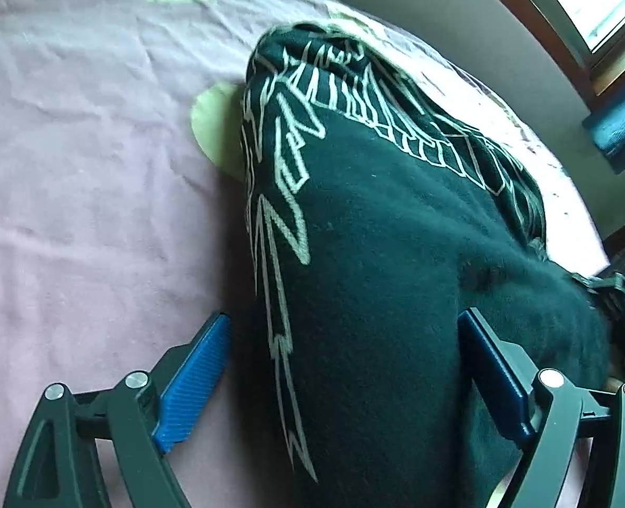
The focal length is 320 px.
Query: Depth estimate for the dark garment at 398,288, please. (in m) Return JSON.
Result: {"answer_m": 0.095}
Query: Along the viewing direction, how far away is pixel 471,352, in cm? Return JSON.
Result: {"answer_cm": 9.4}
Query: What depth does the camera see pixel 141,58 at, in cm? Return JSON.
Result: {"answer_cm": 17.8}
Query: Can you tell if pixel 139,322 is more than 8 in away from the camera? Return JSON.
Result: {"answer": false}
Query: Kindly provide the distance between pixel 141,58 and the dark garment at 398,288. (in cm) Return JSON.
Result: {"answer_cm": 22.8}
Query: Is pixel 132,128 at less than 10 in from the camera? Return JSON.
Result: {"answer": true}
